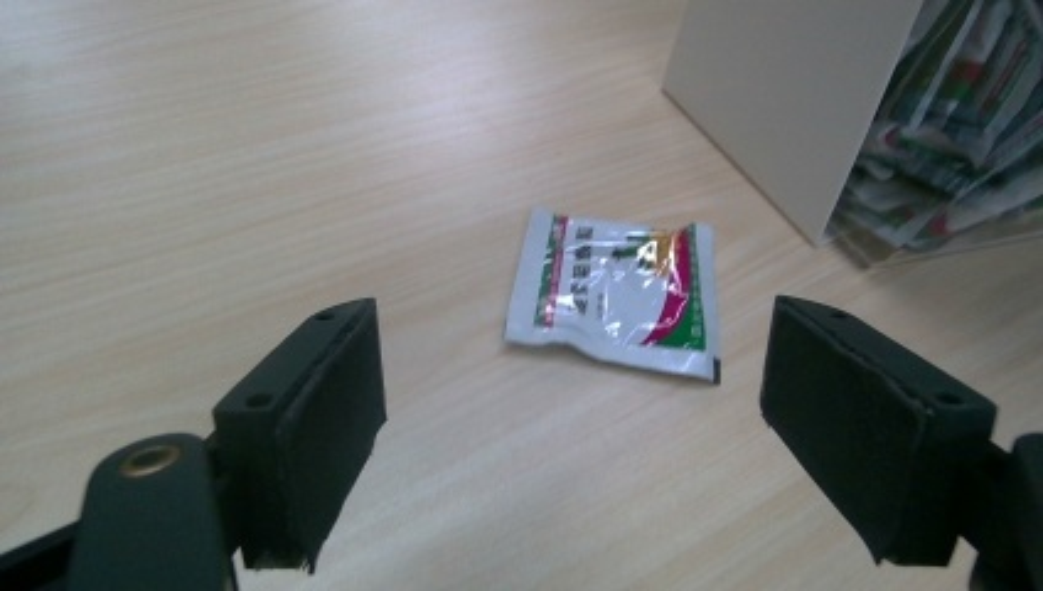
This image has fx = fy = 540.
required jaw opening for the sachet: 7.9 centimetres.
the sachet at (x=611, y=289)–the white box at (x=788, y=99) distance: 11.2 centimetres.
